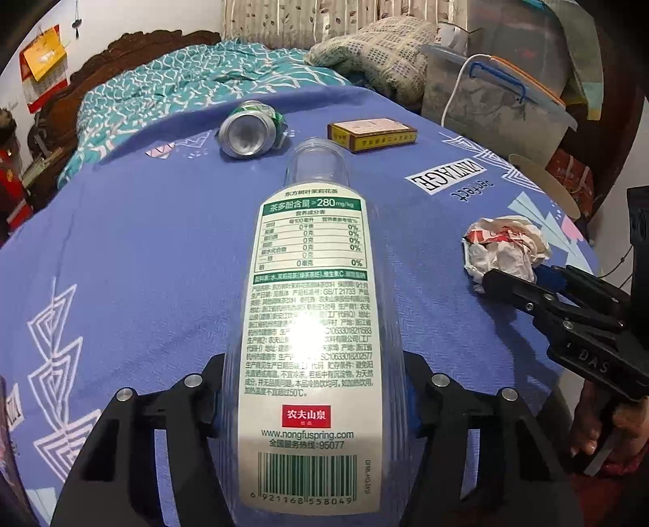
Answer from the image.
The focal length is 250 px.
Looking at point x=227, y=142 and point x=360, y=237, the camera sits closer to point x=360, y=237.
Weighing the plastic bottle near x=312, y=324 against point x=420, y=219 for camera distance, the nearer is the plastic bottle near x=312, y=324.
The depth of point x=412, y=350 exceeds that of point x=361, y=262 by 45 millimeters.
Measured from the camera, the farther of point x=242, y=352 and point x=181, y=120 is point x=181, y=120.
